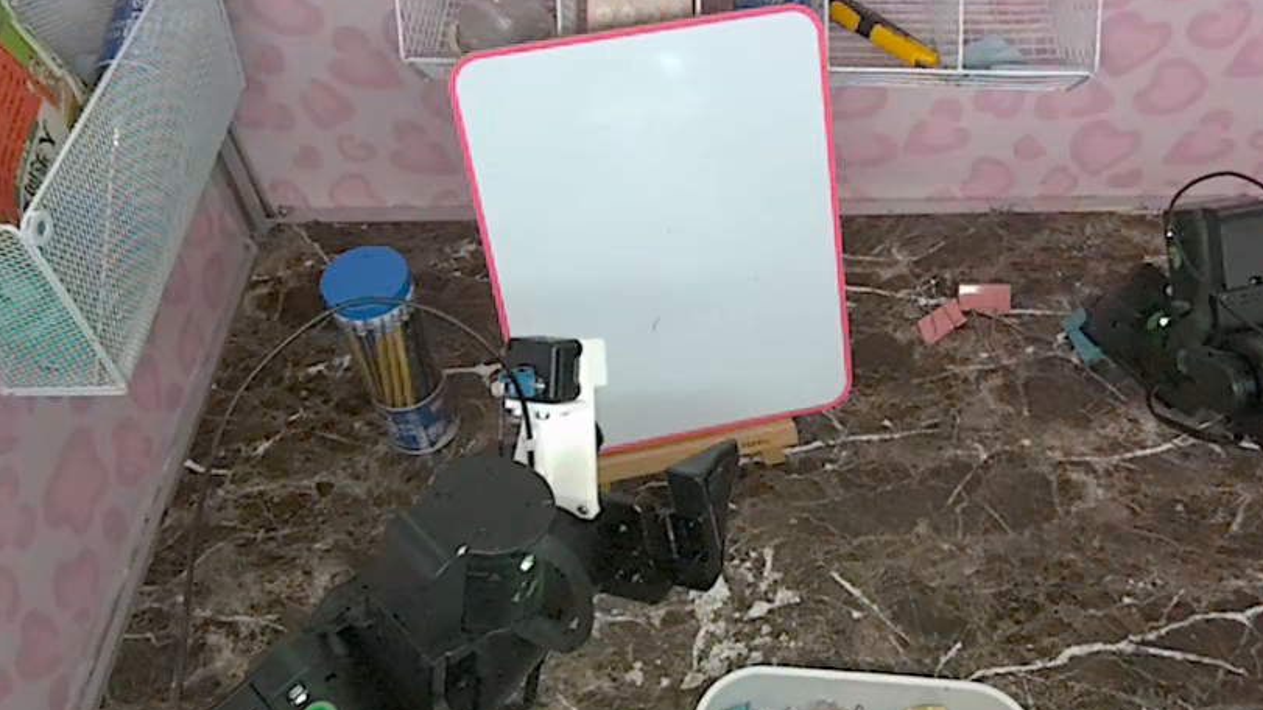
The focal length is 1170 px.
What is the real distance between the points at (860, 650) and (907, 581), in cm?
7.2
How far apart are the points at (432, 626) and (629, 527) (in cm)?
13.2
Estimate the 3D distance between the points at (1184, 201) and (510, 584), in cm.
99.4
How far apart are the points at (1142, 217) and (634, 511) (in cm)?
81.8
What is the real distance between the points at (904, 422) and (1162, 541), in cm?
24.1
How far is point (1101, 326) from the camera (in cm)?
82.2
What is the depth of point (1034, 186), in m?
1.26
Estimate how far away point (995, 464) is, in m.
1.03
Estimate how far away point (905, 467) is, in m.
1.03
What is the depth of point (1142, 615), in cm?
94.0
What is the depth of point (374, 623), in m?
0.51
